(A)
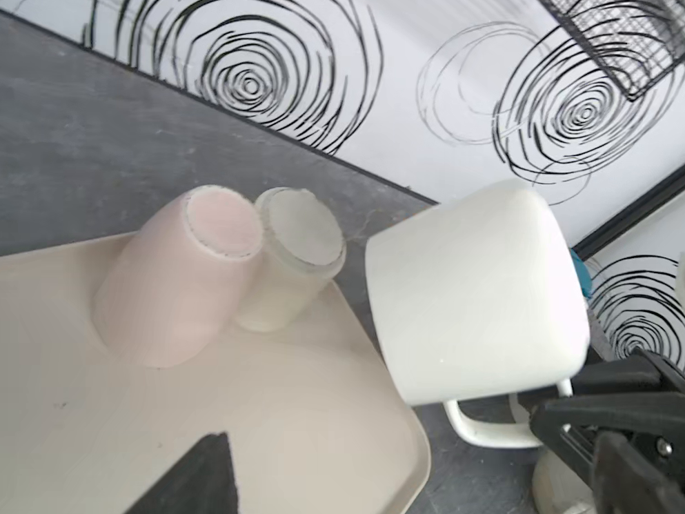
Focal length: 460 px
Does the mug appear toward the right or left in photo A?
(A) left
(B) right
B
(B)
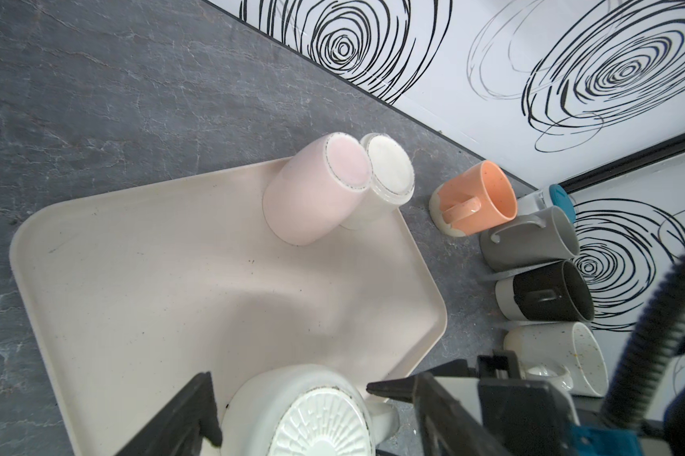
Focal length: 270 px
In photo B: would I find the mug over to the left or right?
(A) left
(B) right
B
